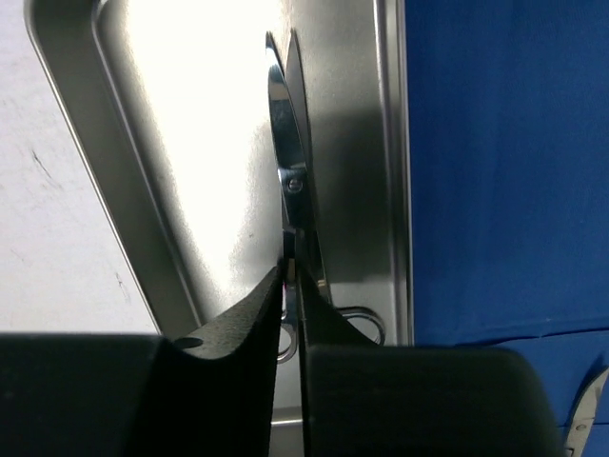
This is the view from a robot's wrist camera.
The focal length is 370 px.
Roughly how far is the point at (415, 140) from the point at (416, 206) in the actual scene (inches)? Return JSON. Answer: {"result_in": 1.0}
Which sits further from the lens, the point at (333, 298) or the point at (416, 206)? Return JSON. Answer: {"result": "point at (333, 298)"}
Of the two, the point at (223, 344) and the point at (351, 218), which is closest to the camera? Return JSON. Answer: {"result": "point at (223, 344)"}
Say how far the point at (524, 114) is from the point at (223, 344). (Unit: inches) Return JSON. Answer: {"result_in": 4.6}
What's the distance from my viewpoint to the point at (415, 140) (inches)? Return JSON. Answer: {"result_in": 5.0}
If I'm looking through this camera, how far away is the point at (63, 189) (inches)? Return JSON. Answer: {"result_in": 5.5}
Distance between the point at (333, 298) and the point at (63, 189) please
(Unit: inches) Return JSON. Answer: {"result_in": 4.5}
Say the depth of the point at (524, 114). (Unit: inches) Return JSON. Answer: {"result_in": 4.8}
